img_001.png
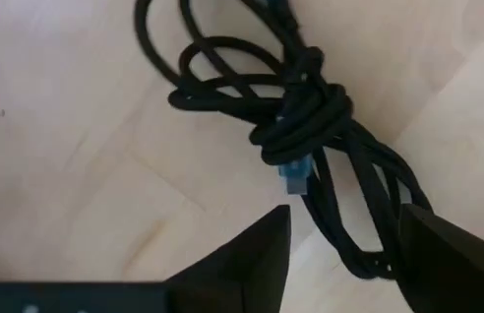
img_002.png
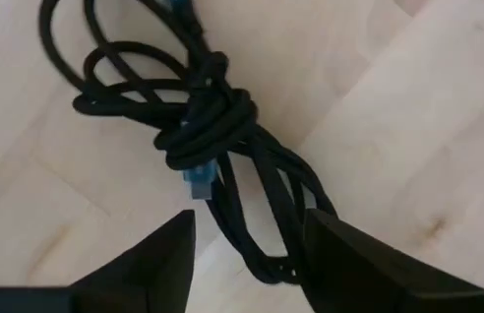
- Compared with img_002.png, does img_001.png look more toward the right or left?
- Left
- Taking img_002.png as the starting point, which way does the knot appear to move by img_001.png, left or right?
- Right
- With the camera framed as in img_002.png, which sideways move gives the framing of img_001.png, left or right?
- Left
